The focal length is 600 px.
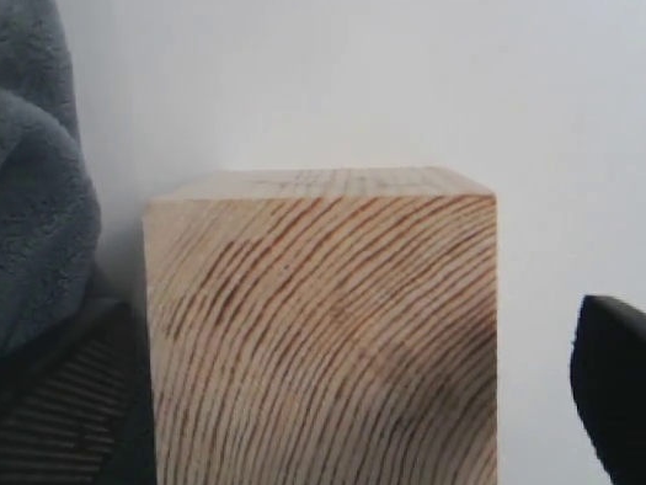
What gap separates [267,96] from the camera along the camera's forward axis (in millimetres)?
207

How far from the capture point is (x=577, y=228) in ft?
0.69

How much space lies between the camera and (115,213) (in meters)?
0.22

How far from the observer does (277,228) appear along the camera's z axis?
0.14 m

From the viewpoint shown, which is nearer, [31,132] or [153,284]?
[153,284]

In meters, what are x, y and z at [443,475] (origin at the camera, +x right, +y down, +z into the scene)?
(0.028, 0.054, 0.143)

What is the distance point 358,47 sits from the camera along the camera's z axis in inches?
7.94

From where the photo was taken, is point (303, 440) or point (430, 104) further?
point (430, 104)

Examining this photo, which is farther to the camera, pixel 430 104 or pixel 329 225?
pixel 430 104

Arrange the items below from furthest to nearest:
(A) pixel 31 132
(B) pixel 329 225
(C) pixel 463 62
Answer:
(C) pixel 463 62
(A) pixel 31 132
(B) pixel 329 225

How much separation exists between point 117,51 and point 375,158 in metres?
0.10

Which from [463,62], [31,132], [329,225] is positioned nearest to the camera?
[329,225]

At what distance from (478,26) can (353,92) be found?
0.05m

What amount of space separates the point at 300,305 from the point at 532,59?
12.4 cm

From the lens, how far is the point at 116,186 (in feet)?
0.70

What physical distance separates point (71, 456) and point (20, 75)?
11.7 cm

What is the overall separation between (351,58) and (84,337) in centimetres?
13.9

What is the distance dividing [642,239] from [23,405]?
0.20 metres

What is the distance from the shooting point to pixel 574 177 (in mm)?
206

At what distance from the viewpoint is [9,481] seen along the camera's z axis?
3.07 inches

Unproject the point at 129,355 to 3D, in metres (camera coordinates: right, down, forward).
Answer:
(-0.035, 0.020, 0.114)

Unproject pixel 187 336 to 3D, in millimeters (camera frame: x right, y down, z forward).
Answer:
(-31, 21, 142)

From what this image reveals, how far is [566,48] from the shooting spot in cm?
19.8
